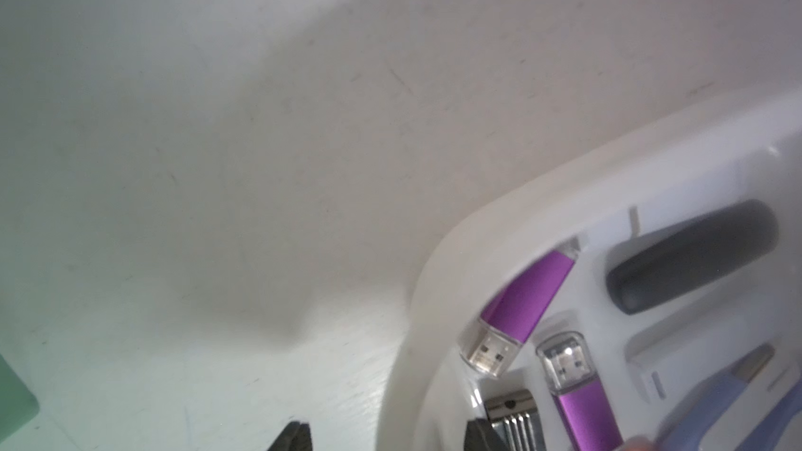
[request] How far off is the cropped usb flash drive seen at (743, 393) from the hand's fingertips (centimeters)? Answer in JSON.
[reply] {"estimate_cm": 14.0}
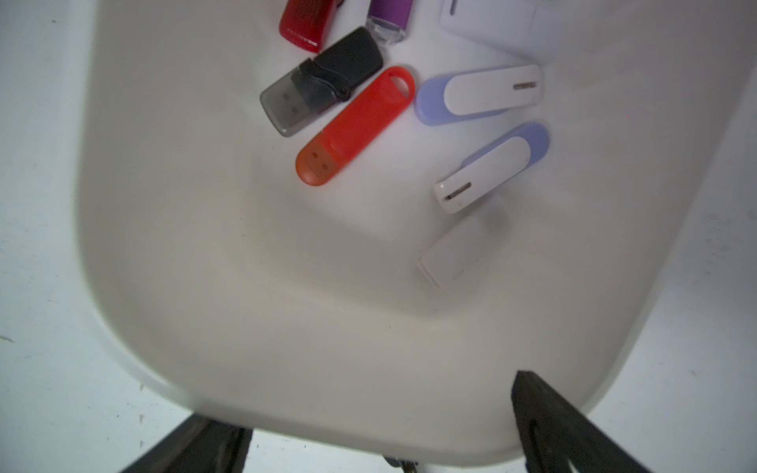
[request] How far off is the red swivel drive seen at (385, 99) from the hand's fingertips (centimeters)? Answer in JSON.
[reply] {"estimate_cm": 11.2}
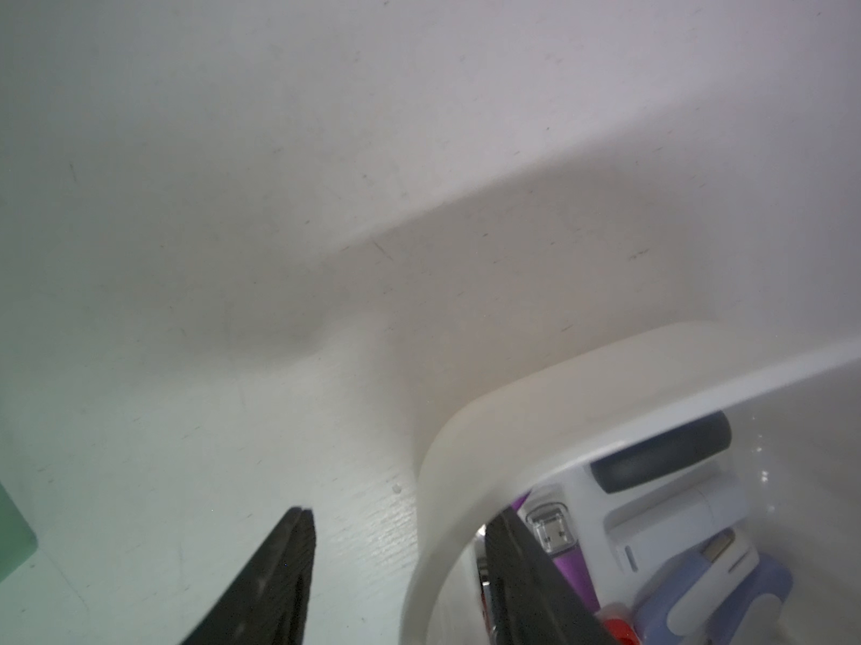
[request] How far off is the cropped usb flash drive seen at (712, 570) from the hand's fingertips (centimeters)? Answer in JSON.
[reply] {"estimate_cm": 14.6}
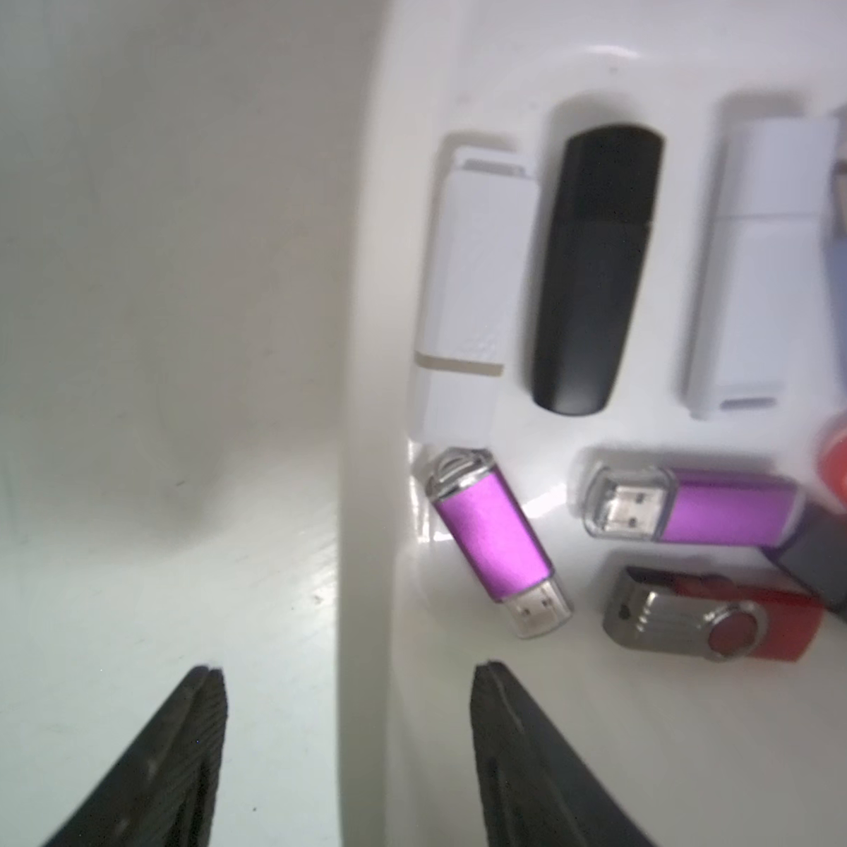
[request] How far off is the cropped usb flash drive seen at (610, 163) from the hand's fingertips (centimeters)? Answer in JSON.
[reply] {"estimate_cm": 10.7}
